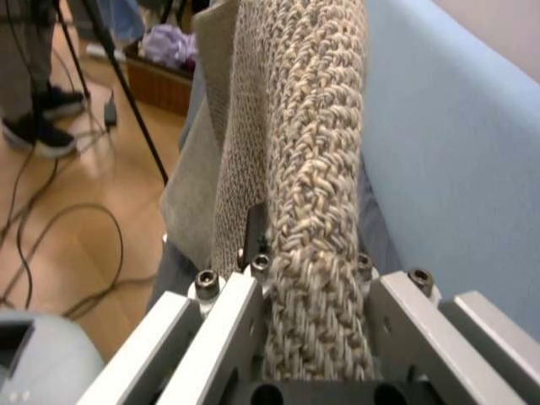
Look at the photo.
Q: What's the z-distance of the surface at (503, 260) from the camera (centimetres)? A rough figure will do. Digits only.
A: 50
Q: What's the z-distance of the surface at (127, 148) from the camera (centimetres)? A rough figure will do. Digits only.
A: 131
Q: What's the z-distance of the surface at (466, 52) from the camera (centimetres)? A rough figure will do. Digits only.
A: 64
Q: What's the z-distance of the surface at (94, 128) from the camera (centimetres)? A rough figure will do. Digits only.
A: 132
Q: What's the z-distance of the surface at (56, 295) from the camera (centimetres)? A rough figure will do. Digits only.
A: 88
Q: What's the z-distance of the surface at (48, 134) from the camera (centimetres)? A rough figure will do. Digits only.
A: 119
